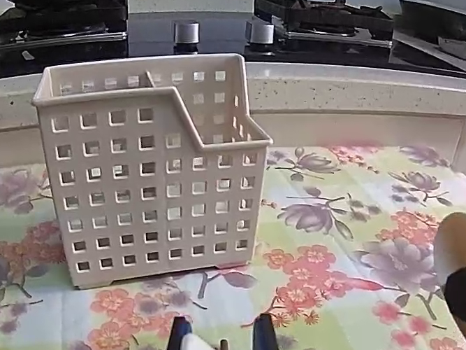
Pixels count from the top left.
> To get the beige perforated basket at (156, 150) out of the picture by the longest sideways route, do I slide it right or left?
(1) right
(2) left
1
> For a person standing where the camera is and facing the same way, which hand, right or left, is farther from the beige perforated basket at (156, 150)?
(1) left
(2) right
2
